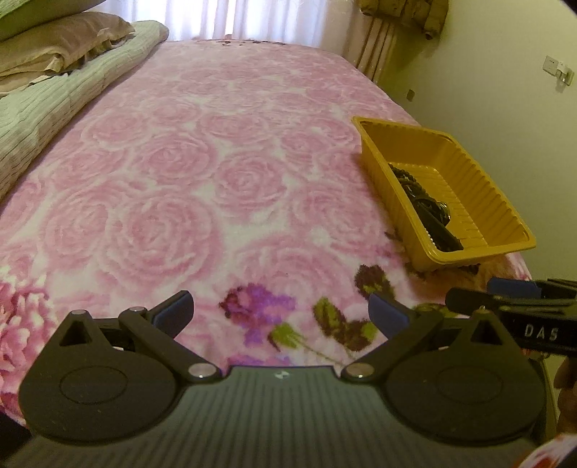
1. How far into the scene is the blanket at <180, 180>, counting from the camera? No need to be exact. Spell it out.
Three hundred twelve millimetres
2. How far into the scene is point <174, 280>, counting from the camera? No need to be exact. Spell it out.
Two hundred nineteen millimetres
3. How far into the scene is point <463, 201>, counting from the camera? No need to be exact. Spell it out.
Three hundred sixty-one millimetres
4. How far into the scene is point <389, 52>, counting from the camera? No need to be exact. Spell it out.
One thousand five hundred eighty millimetres
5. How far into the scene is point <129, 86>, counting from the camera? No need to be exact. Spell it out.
Five hundred forty-five millimetres
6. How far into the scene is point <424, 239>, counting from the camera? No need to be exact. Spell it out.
Two hundred nineteen millimetres
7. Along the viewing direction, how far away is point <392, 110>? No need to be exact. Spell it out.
Six hundred twenty-five millimetres
